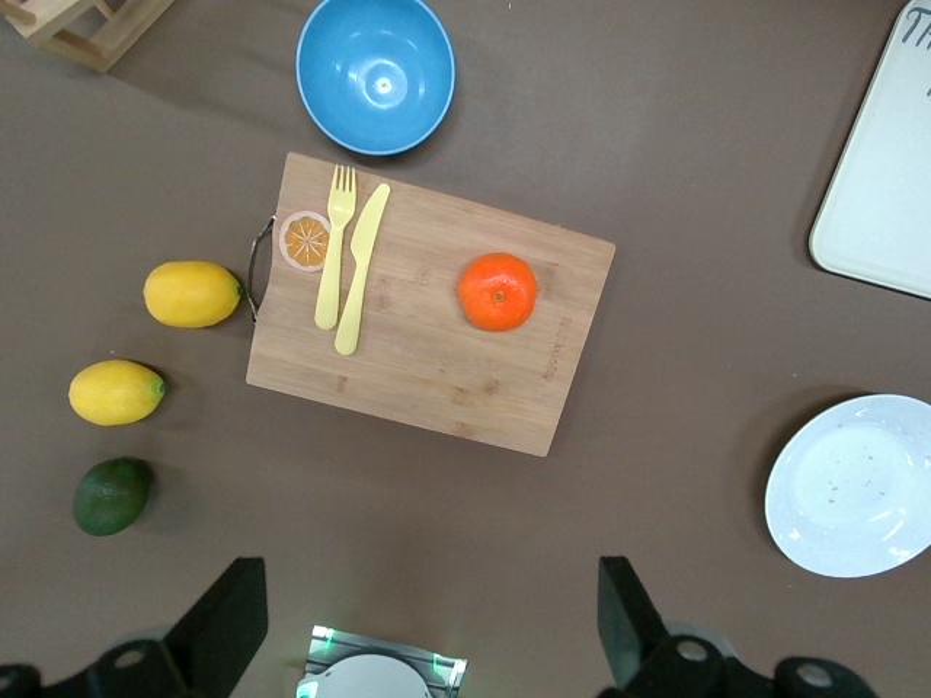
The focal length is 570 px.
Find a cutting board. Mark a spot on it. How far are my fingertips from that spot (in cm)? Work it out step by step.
Where the fingertips would meet: pixel (434, 567), depth ≈ 16.4 cm
Cutting board: pixel (428, 371), depth ≈ 58.9 cm
Ahead = object depth - fingertip depth = 58.9 - 16.4 = 42.5 cm
Right of the fingertips ≈ -3.3 cm
Down from the fingertips ≈ -4.5 cm
Straight-line distance = sqrt(ahead^2 + right^2 + down^2) = sqrt(42.5^2 + (-3.3)^2 + (-4.5)^2) = 42.9 cm
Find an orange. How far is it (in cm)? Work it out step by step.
Location: (499, 282)
Edge pixels: (458, 292), (536, 292)
Size in pixels = 536 - 458 = 78 px
True size ≈ 7.1 cm
Depth = focal length * true size / size in pixels = 570 * 7.1 / 78 = 51.9 cm
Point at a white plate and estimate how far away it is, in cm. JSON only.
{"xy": [848, 490], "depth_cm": 64.5}
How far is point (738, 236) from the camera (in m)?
0.57
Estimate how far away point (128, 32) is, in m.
0.50
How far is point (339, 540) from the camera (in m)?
0.65
